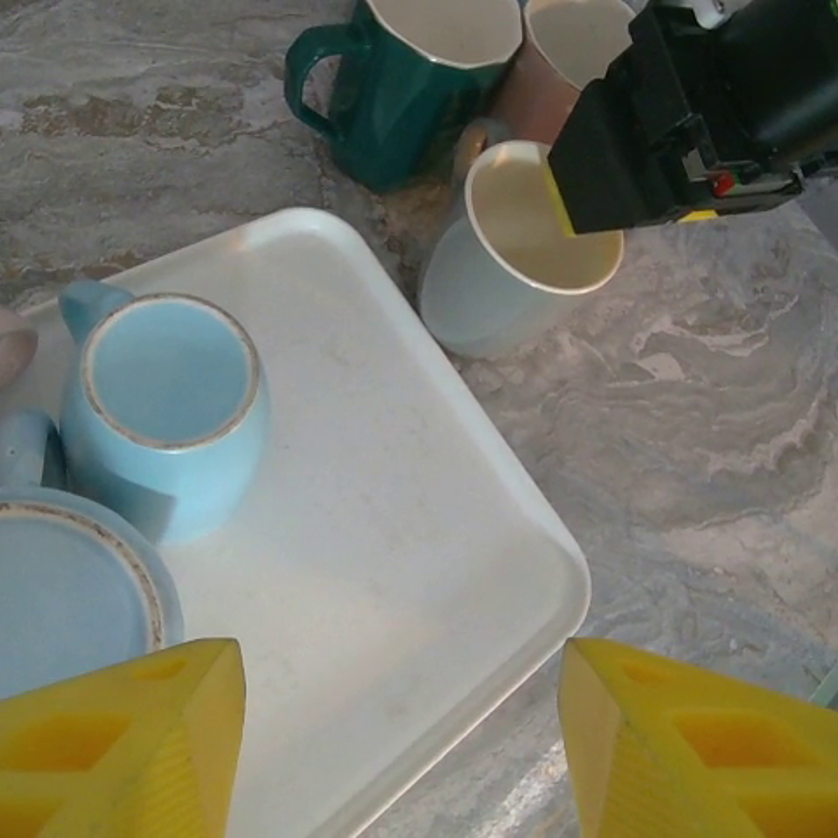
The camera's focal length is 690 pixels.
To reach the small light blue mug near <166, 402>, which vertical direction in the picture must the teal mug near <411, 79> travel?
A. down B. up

A.

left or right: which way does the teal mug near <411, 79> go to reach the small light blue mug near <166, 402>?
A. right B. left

B.

